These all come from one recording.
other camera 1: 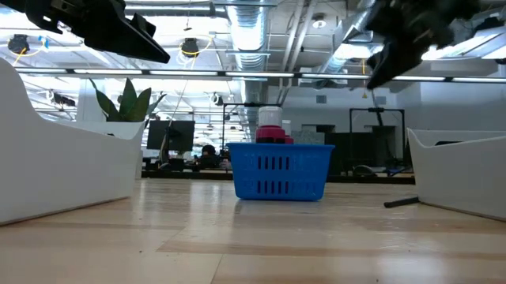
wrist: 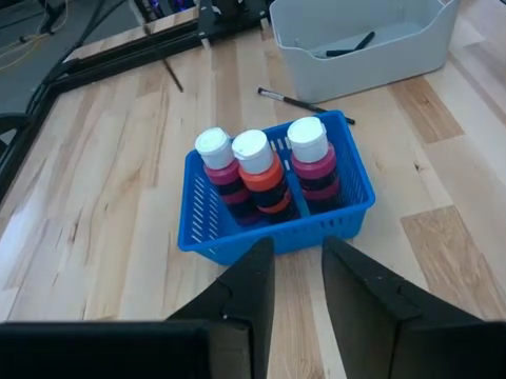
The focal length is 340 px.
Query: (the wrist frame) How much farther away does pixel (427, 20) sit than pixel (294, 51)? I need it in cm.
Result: Depth difference is 6.7 centimeters.
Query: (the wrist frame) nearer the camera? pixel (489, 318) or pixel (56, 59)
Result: Pixel (489, 318), I think.
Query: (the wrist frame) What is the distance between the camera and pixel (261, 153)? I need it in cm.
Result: Close to 24.6 centimeters.
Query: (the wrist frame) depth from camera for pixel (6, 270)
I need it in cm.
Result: It's about 40.1 centimeters away.
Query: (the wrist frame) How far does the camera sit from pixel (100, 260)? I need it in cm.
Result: The depth is 36.5 centimeters.
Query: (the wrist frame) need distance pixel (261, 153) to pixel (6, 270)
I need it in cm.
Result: Estimated: 34.7 centimeters.
